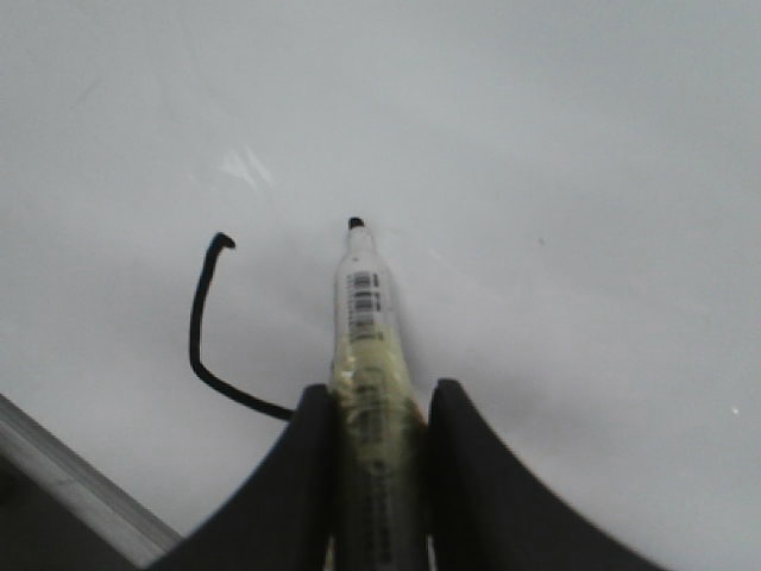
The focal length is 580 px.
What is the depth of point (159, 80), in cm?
17.2
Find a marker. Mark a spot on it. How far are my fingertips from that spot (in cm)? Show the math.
Where the fingertips would meet: at (388, 431), depth ≈ 11.7 cm
Marker: at (378, 504), depth ≈ 9.1 cm
Ahead = object depth - fingertip depth = 9.1 - 11.7 = -2.6 cm
Right of the fingertips ≈ -0.2 cm
Down from the fingertips ≈ 0.4 cm
Distance = sqrt(ahead^2 + right^2 + down^2) = sqrt((-2.6)^2 + (-0.2)^2 + 0.4^2) = 2.6 cm
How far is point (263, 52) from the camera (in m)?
0.161
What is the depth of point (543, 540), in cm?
6.6
